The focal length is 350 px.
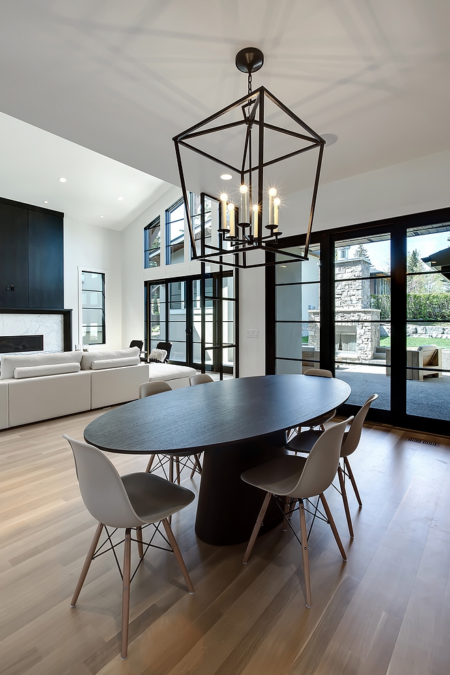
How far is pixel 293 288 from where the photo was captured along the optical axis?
193 inches

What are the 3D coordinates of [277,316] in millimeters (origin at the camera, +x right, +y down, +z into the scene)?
(760, -309, 5098)

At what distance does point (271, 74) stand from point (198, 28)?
603 mm

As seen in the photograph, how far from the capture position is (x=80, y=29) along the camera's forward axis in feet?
6.51

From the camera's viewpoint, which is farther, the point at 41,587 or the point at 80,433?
the point at 80,433

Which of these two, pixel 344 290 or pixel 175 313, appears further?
pixel 175 313

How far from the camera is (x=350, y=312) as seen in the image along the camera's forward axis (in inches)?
172

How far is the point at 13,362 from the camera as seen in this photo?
13.1ft

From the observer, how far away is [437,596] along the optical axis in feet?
5.15

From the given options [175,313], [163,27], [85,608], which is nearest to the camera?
[85,608]

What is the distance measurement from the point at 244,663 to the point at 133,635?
436 mm

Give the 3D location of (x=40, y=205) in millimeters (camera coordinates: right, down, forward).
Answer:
(-4020, -2876, 7727)

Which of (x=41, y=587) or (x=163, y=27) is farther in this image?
(x=163, y=27)

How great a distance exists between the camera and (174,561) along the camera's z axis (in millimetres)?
1797

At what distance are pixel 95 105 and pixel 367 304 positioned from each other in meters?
3.38

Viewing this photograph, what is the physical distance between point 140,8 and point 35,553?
2.89m

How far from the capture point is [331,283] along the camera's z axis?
177 inches

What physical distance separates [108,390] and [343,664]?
13.3 feet

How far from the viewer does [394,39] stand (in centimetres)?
205

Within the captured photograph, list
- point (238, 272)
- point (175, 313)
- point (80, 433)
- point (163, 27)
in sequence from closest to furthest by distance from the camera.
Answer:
point (163, 27)
point (80, 433)
point (238, 272)
point (175, 313)

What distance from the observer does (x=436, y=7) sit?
1.85 metres

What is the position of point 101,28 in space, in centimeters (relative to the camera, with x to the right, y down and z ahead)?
(-69, -172, 198)

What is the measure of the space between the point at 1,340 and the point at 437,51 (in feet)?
26.1
